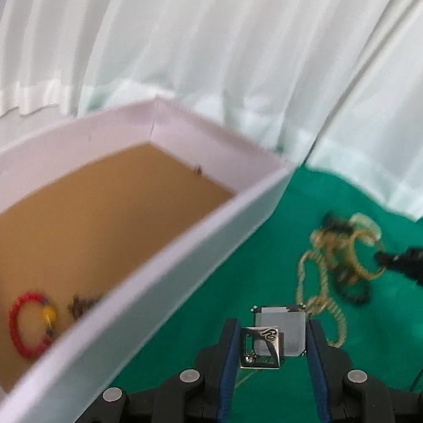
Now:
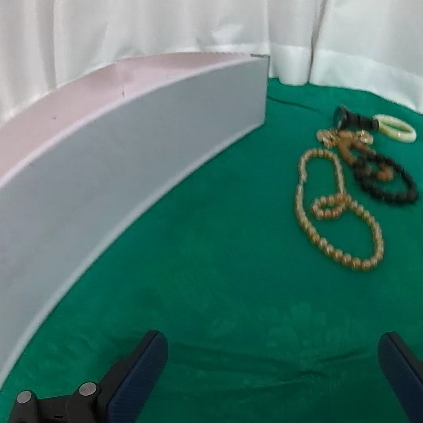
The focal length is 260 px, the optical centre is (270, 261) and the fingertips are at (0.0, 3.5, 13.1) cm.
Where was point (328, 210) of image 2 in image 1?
[314, 308]
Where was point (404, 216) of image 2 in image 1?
[359, 313]
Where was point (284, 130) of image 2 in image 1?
[287, 222]
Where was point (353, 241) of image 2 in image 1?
[327, 331]
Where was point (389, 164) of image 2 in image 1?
[357, 272]
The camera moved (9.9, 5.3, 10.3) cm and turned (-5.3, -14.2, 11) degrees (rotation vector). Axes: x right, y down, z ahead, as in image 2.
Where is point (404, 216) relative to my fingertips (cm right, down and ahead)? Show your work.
Same point in image 1: (359, 313)
Lens distortion: too large to triangulate
Estimated depth: about 21.2 cm
Right of the camera: about 12.1 cm
Down from the camera: about -4.0 cm
From the fingertips = (right, down, depth) - fingertips = (12.1, -4.0, 21.2) - (0.0, 3.5, 13.1) = (12.1, -7.5, 8.1) cm
If I closed now, would that point be between the fingertips? no
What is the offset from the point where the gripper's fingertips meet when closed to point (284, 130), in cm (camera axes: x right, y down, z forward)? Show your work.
Same point in image 1: (287, 222)
Lens distortion: significant, but it mostly cancels in the depth
With the camera's turn undone = (287, 222) rotated by (5.3, 14.2, -11) degrees = (344, 185)
Parallax in x = 344 - 284 = 60 px
Pixels from centre = 344 - 270 = 74 px
Depth = (focal length * move right - pixels from centre * move ahead) / parallax = (260 * 9.9 - 74 * 10.3) / 60 = (2574 - 762.2) / 60 = 1811.8 / 60 = 30.2 cm
Right of the camera: about 1.8 cm
Down from the camera: about -16.7 cm
From the fingertips = (right, down, depth) - fingertips = (1.8, -16.7, 30.2) - (0.0, 3.5, 13.1) = (1.8, -20.2, 17.1) cm
If I closed now, would that point be between the fingertips? no
